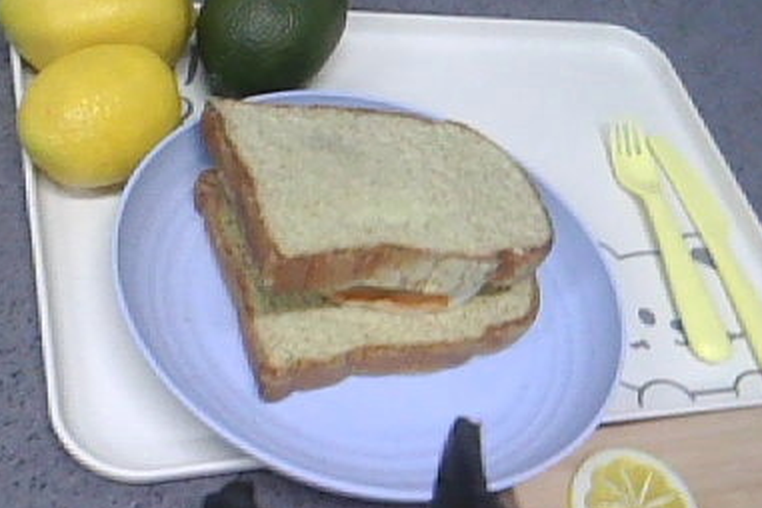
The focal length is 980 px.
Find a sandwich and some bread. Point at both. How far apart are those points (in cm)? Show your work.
Sandwich: at (383, 237), depth ≈ 37.7 cm
Bread: at (433, 217), depth ≈ 39.8 cm
Offset across the image ≈ 2.3 cm
Depth offset = 39.8 − 37.7 = 2.1 cm
Straight-line distance = √(offset across the image² + depth offset²) = √(2.3² + 2.1²) = 3.1 cm
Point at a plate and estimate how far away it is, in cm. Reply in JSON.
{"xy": [361, 437], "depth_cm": 40.5}
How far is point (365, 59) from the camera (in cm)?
54.1
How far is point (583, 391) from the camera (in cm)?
41.9
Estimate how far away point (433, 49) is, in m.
0.56
